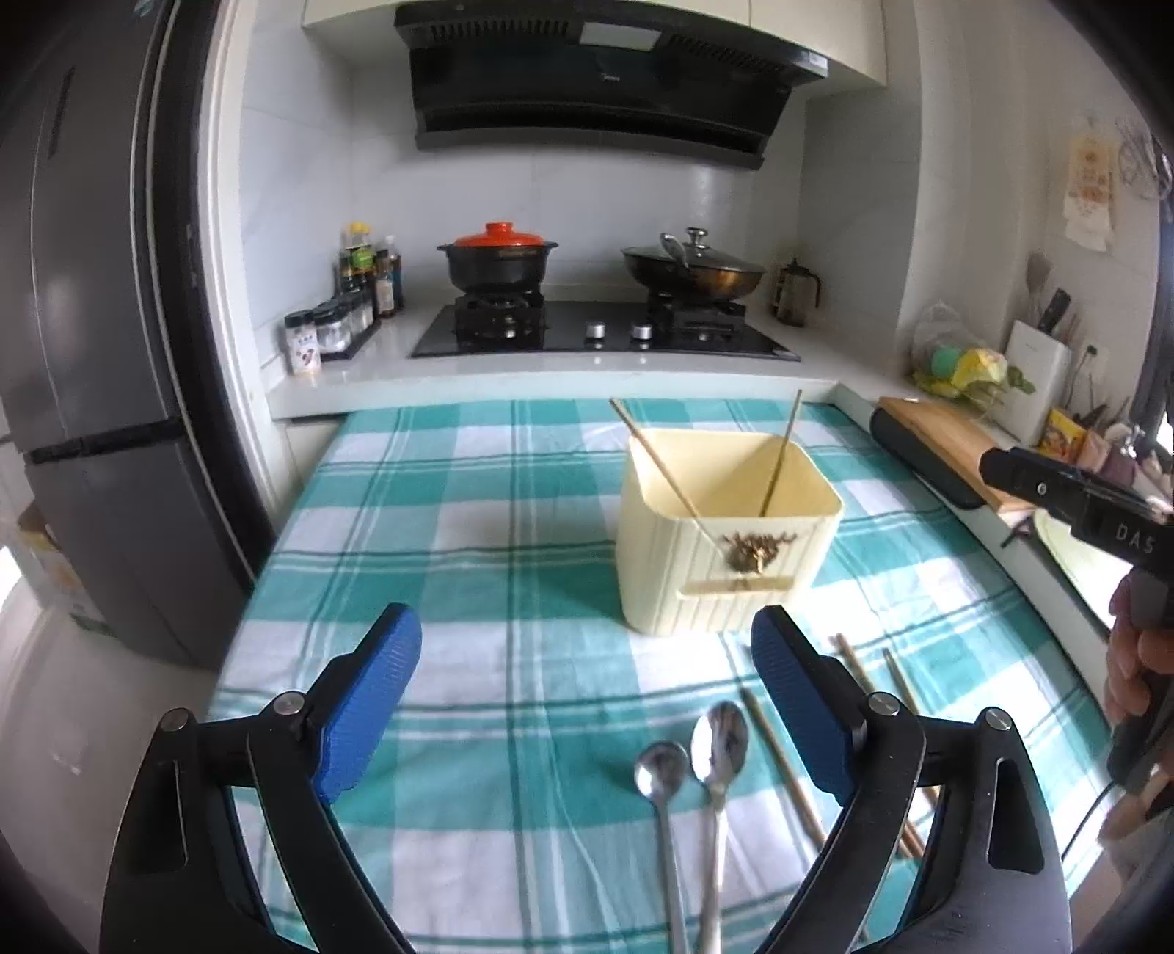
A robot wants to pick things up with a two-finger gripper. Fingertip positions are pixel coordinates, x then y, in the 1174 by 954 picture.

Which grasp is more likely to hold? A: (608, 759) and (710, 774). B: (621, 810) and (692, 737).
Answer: A

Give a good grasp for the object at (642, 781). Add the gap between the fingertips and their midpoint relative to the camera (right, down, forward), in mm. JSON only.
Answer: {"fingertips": [[621, 765], [696, 771]], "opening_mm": 50, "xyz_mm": [50, 186, 255]}

